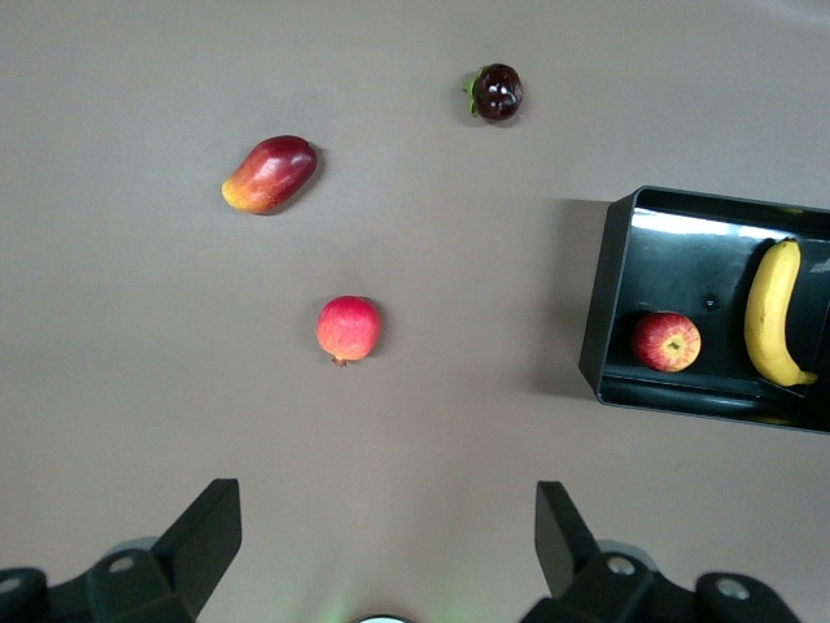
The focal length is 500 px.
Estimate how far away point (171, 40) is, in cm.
60.8
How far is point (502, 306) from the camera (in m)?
0.650
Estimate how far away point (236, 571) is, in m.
0.724
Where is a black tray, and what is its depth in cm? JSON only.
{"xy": [681, 252], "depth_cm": 63.3}
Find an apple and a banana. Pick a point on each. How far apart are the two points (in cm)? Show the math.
Apple: pixel (664, 338), depth ≈ 58.3 cm
Banana: pixel (770, 292), depth ≈ 60.2 cm
Difference across the image ≈ 14.9 cm
Depth difference = 60.2 − 58.3 = 1.9 cm
Distance = √(difference across the image² + depth difference²) = √(14.9² + 1.9²) = 15.0 cm
